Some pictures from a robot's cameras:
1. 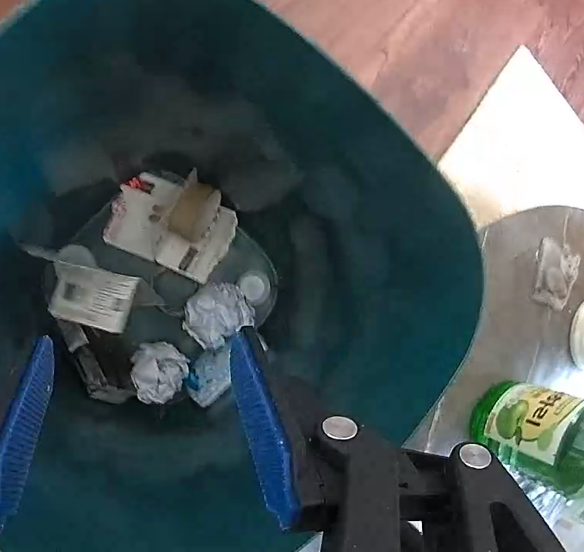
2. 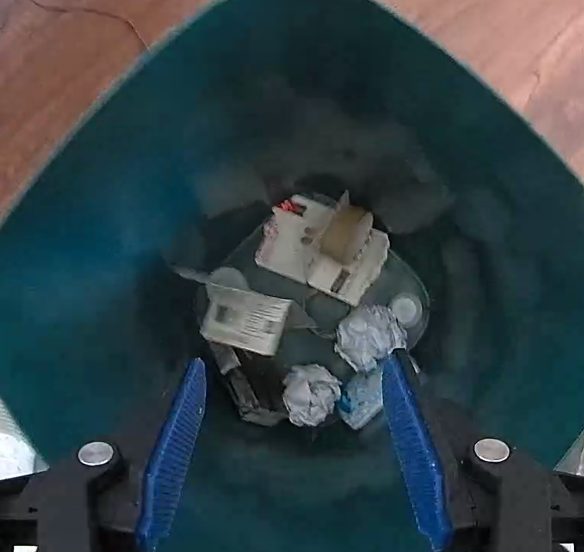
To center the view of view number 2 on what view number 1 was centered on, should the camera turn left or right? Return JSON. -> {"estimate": "right"}
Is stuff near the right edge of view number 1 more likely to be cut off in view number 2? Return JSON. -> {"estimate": "yes"}
